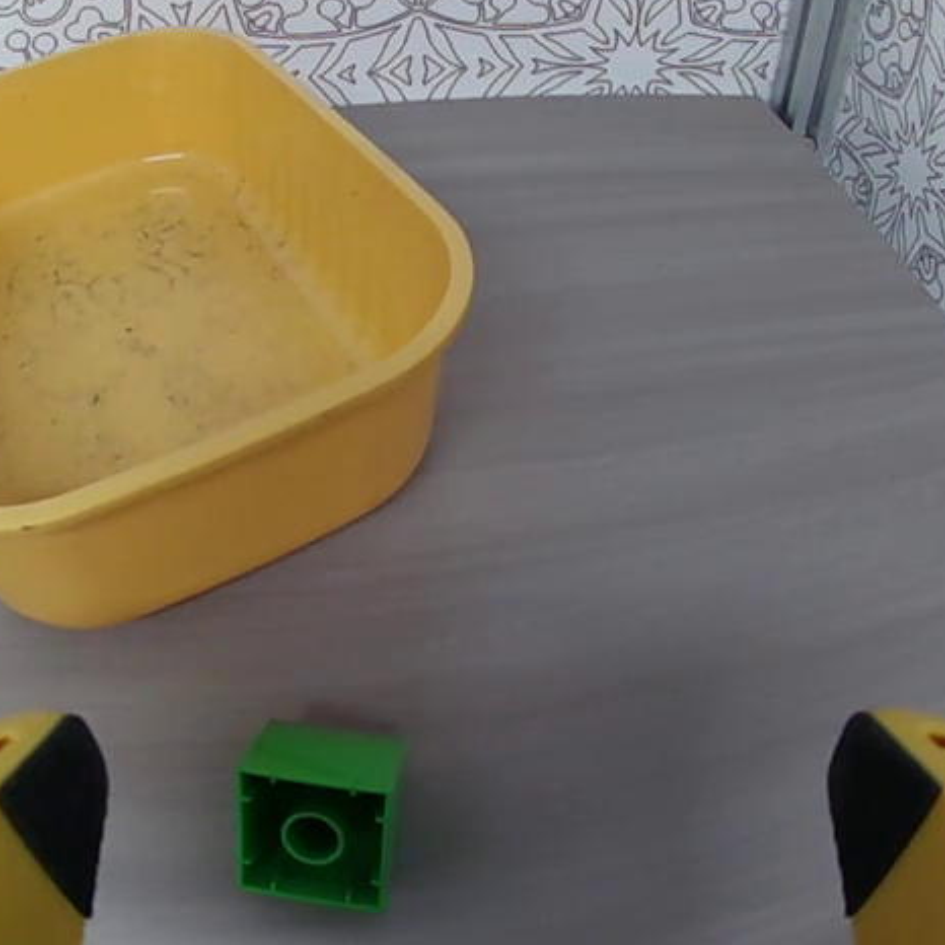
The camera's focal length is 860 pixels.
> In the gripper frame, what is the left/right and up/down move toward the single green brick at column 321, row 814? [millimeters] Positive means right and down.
(-34, 61)
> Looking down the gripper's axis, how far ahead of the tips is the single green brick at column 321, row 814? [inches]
1.2
